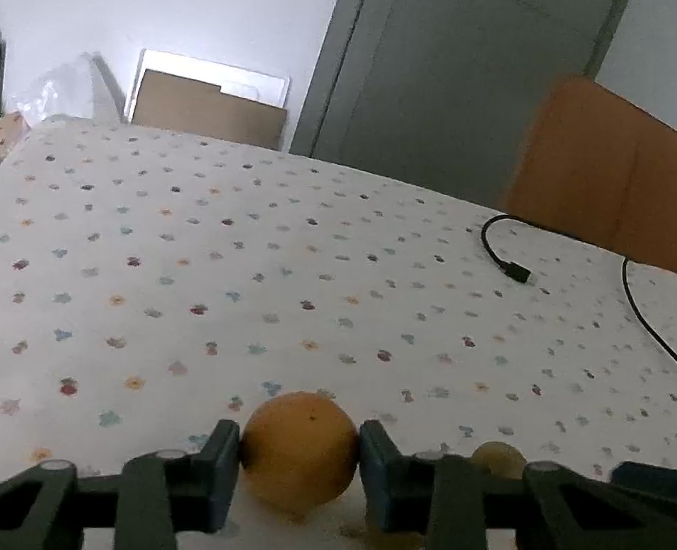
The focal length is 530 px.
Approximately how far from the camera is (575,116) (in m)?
0.624

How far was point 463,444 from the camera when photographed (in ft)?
0.703

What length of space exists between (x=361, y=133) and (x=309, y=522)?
154.5 cm

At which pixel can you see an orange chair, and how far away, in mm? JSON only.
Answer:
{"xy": [627, 176], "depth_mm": 686}

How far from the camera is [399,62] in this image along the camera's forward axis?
1497 millimetres

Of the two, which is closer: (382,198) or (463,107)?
(382,198)

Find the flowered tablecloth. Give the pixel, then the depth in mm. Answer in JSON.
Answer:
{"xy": [181, 275], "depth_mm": 247}

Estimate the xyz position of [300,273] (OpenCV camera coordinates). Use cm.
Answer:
(-2.0, -0.1, 28.1)

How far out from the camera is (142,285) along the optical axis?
0.760 ft

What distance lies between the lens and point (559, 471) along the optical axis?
0.094 m

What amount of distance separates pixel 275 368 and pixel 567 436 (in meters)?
0.150

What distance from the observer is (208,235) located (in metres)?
0.284

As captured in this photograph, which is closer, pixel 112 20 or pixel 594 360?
pixel 594 360

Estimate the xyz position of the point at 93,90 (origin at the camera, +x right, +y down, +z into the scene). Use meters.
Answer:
(-0.651, -0.510, 1.258)

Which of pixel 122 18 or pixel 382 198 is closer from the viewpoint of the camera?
pixel 382 198

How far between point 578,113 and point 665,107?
88.5cm

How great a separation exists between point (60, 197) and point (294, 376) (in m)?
0.173

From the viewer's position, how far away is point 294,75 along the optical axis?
1.511 meters

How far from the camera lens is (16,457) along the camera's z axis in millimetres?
140
